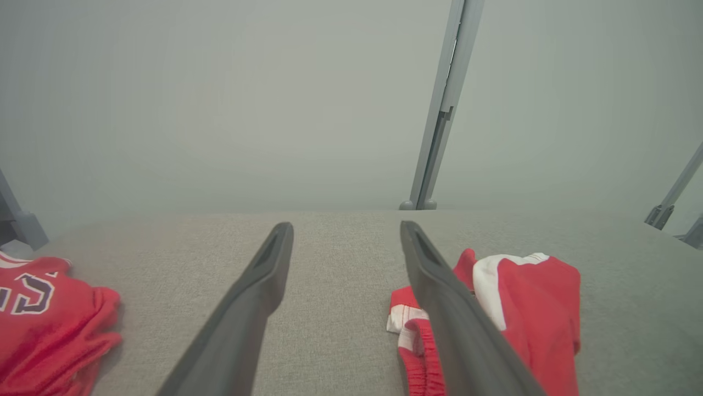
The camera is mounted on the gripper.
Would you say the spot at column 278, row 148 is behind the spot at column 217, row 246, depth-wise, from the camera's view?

Yes.

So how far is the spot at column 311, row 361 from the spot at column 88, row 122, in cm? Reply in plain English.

It comes to 66.8cm.

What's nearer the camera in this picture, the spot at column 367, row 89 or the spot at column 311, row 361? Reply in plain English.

The spot at column 311, row 361 is closer.

